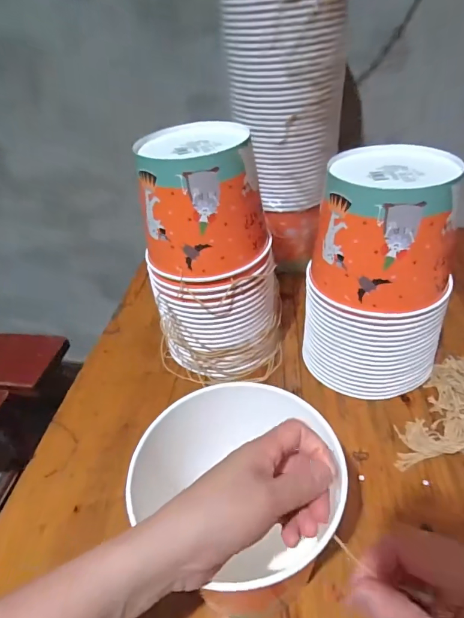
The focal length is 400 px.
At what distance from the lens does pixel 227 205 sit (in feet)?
1.409

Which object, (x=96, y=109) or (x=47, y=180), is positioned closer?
(x=96, y=109)

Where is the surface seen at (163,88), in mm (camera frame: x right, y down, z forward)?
(-147, -474, 851)

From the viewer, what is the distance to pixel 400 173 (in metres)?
0.415

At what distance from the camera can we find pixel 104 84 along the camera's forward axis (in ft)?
2.907

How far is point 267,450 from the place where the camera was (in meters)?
0.266

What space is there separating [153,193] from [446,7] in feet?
2.042

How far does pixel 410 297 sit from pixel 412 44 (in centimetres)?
54.6

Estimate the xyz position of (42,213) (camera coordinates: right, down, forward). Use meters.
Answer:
(-0.528, -0.267, 1.108)

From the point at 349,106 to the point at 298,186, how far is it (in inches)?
9.82

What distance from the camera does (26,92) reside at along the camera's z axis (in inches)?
35.92

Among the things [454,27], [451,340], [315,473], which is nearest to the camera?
[315,473]

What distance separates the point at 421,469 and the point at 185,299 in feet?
1.066

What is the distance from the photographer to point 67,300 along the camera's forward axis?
127.3 cm

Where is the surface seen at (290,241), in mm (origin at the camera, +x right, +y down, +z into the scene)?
(101, -117, 684)

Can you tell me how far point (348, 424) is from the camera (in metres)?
0.495

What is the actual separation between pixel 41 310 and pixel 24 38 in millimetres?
751

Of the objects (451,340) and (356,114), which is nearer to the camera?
(451,340)

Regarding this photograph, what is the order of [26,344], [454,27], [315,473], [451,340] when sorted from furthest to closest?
[26,344] → [454,27] → [451,340] → [315,473]

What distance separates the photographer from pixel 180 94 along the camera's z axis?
0.848 meters

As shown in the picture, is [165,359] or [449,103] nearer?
[165,359]

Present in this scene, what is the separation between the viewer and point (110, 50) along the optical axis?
0.828 meters

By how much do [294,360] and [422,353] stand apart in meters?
0.171
